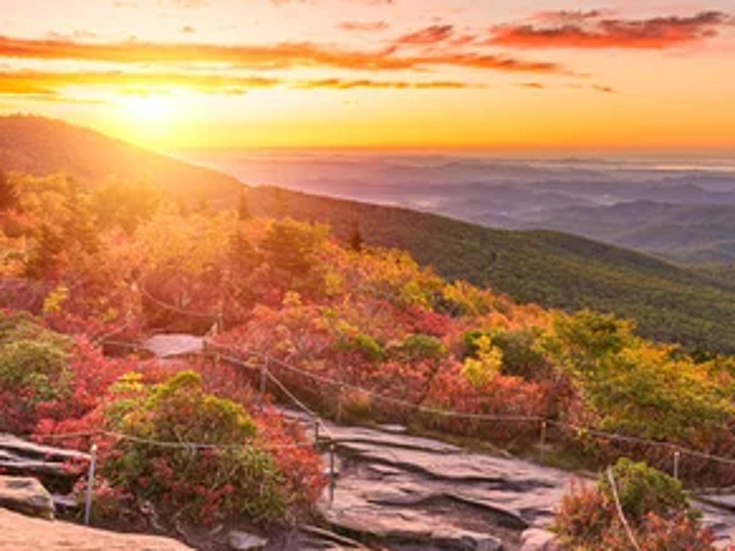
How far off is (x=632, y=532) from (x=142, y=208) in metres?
32.4

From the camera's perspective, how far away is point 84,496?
1055 cm

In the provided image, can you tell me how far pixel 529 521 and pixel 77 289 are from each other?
53.2 ft

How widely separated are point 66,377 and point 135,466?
3.93m

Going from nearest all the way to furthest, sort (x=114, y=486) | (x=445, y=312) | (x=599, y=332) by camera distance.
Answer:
(x=114, y=486)
(x=599, y=332)
(x=445, y=312)

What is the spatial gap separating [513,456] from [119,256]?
16796mm

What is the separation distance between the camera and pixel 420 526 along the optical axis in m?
13.3

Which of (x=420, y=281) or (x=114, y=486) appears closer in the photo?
(x=114, y=486)

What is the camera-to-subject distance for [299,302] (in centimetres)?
2576

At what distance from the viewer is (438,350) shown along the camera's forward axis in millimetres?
21493

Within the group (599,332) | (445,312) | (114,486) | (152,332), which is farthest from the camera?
(445,312)

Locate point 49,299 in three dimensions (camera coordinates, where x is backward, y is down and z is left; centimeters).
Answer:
(-2054, 70, 923)

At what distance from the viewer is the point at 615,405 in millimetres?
18706

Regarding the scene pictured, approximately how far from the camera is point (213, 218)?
122 ft

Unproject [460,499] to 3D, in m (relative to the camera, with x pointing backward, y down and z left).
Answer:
(-14.81, 4.34, -1.77)

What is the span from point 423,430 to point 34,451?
1016 cm

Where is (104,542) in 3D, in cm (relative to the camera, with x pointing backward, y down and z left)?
(-776, 283, 281)

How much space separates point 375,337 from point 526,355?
4.47m

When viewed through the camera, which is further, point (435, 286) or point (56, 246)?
point (435, 286)

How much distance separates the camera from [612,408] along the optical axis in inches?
735

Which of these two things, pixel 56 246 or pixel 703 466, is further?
pixel 56 246

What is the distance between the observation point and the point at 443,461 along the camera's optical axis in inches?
652

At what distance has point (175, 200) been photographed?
44234 millimetres
